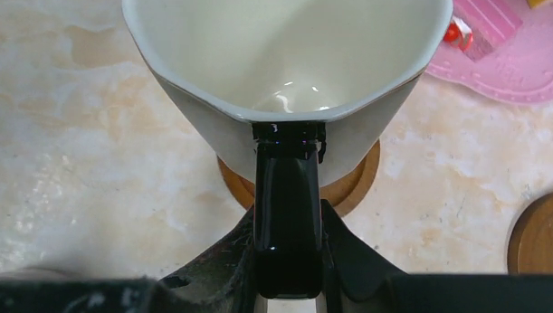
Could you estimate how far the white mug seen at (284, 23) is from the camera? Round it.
Around 15 centimeters.

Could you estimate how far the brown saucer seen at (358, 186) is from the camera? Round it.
Around 26 centimeters.

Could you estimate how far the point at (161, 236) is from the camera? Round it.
Around 25 centimeters.

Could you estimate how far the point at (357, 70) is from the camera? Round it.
Around 15 centimeters.

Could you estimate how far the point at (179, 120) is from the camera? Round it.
Around 26 centimeters.

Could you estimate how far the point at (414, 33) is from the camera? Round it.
Around 11 centimeters.

